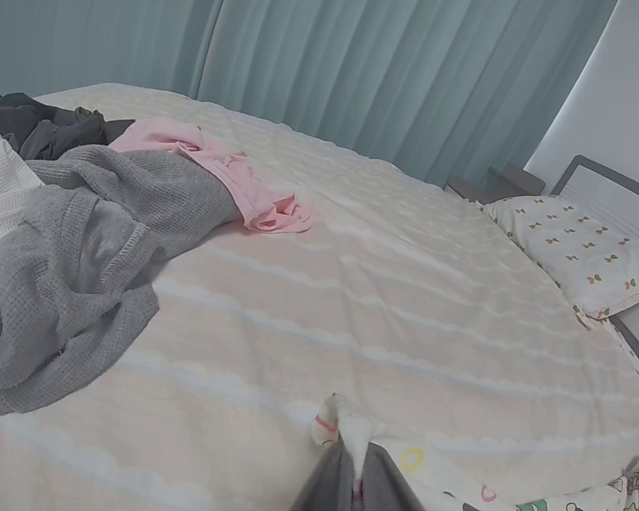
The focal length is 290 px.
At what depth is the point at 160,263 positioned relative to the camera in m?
0.269

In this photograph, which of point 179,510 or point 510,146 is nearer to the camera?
point 179,510

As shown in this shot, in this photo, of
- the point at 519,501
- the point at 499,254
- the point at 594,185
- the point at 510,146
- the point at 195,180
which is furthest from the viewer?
the point at 510,146

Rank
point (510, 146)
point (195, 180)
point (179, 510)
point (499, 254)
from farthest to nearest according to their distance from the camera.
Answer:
1. point (510, 146)
2. point (499, 254)
3. point (195, 180)
4. point (179, 510)

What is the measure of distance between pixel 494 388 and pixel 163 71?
156.4cm

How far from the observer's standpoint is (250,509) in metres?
0.123

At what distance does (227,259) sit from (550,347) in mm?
502

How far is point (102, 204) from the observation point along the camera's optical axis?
20.7 cm

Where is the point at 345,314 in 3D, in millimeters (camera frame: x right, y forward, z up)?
(25, 287, -59)

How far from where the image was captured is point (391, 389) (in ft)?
0.731

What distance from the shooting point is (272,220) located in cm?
38.3

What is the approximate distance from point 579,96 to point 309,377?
1807mm

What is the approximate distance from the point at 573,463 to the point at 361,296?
1.017 feet

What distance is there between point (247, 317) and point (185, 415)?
101 mm

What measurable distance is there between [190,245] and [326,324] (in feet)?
0.530

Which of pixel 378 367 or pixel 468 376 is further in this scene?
pixel 468 376

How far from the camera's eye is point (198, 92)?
120.7 centimetres

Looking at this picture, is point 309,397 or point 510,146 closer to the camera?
point 309,397

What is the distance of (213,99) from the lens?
4.037 feet

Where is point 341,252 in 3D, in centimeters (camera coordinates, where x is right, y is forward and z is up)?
(2.9, 39.2, 0.4)

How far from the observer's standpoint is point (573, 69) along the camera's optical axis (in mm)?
1043

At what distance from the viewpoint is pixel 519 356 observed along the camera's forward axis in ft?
1.068

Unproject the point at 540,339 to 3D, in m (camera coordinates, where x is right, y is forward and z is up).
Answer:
(0.363, 0.384, -0.131)
